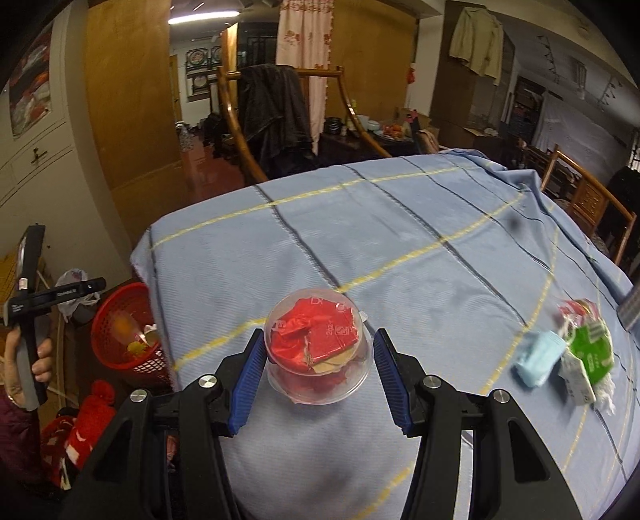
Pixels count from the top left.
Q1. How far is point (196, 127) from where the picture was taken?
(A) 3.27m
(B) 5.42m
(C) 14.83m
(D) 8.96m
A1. A

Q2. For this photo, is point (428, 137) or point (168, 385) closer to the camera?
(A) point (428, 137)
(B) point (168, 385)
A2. B

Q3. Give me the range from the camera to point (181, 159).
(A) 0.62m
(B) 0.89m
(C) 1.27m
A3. C

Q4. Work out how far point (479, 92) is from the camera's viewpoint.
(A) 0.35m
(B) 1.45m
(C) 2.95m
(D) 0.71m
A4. B

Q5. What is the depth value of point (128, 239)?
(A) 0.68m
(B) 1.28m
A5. B

